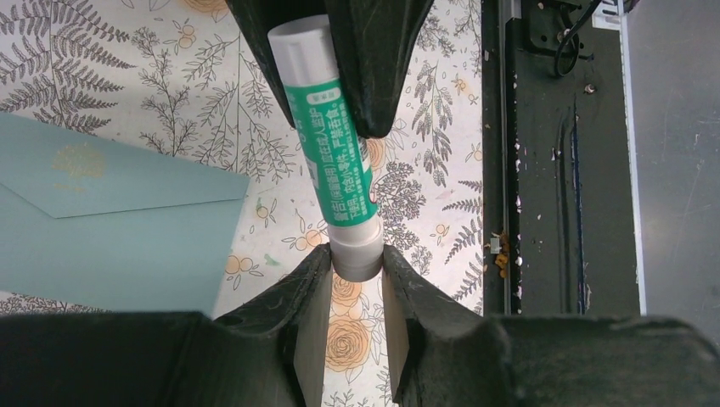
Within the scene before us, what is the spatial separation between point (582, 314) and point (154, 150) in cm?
36.5

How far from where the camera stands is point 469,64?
0.322m

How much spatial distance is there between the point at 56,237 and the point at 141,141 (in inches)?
3.26

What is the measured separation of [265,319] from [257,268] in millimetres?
198

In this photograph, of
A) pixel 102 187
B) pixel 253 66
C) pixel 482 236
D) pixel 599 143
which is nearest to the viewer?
pixel 102 187

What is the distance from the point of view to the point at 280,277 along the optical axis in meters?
0.265

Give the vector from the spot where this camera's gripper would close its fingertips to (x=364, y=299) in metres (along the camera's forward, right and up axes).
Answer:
(0.126, 0.004, -0.051)

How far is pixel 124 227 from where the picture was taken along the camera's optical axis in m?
0.246

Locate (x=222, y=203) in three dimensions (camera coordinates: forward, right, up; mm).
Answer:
(262, -100, 2)

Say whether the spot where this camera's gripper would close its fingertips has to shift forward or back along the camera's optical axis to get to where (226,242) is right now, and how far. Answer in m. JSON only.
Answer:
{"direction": "forward", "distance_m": 0.110}

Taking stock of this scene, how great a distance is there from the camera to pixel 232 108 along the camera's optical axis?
0.895ft

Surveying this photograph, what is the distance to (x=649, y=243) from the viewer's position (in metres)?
0.335

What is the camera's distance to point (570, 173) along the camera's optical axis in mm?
326

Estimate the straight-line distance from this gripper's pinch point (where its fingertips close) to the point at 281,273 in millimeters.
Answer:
132

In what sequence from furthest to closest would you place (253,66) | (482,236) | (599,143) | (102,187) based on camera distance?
(599,143) → (482,236) → (253,66) → (102,187)

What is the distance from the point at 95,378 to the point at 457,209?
28.9 centimetres

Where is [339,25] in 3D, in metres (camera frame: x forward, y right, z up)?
(0.081, -0.005, 0.041)

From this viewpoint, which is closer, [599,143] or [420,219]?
[420,219]

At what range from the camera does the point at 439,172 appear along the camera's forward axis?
0.302 meters

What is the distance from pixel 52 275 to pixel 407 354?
0.268 m

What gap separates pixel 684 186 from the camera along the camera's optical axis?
0.352m

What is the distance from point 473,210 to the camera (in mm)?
304

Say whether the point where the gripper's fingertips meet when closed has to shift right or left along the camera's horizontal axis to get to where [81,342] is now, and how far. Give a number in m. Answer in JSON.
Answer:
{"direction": "left", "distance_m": 0.023}

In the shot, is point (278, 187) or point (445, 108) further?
point (445, 108)

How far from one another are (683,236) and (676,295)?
0.057 meters

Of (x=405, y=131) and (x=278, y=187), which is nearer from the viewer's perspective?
(x=278, y=187)

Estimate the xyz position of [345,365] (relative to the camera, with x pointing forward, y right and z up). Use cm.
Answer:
(26.6, -1.2, -11.6)
